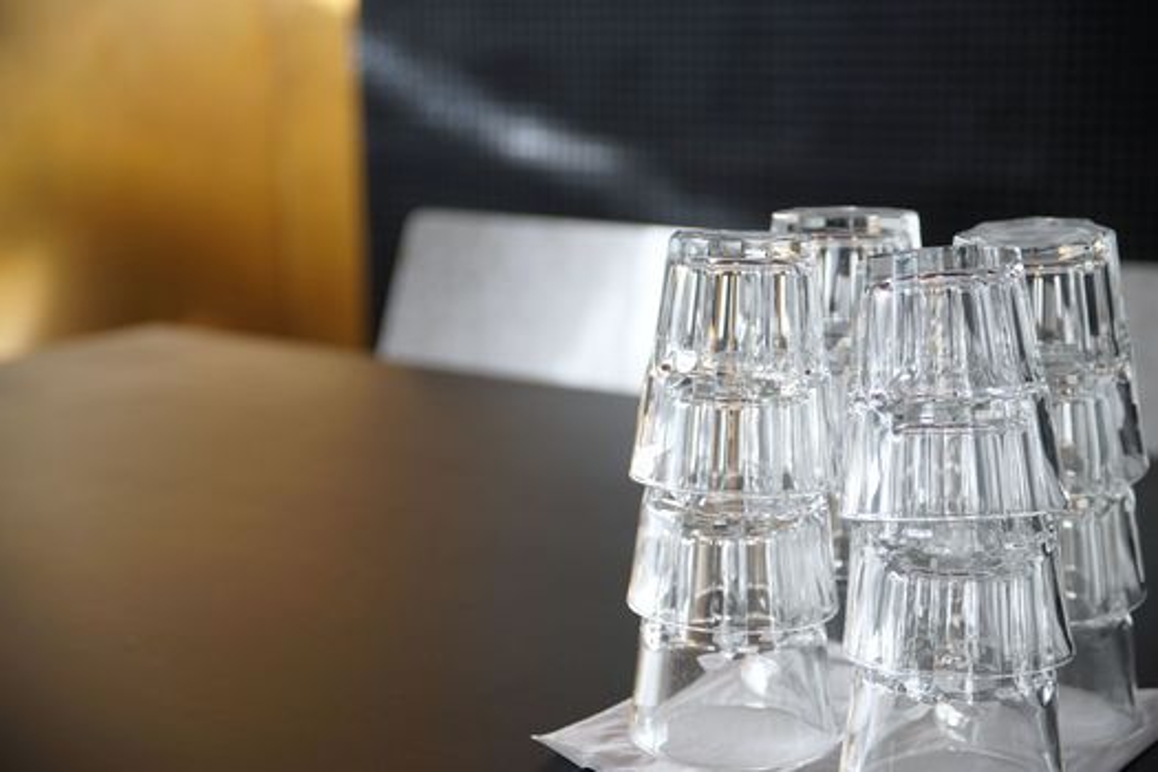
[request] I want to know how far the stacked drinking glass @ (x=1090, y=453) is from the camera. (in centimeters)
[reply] 104.2 centimeters
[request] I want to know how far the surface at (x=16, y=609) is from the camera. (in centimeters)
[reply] 123.8 centimeters
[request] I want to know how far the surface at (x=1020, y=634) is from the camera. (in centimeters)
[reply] 94.4 centimeters
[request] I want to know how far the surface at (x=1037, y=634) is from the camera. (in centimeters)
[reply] 94.7 centimeters
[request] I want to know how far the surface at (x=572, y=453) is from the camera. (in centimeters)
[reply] 154.4 centimeters
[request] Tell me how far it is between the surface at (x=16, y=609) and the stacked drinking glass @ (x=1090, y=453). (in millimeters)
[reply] 486 millimeters
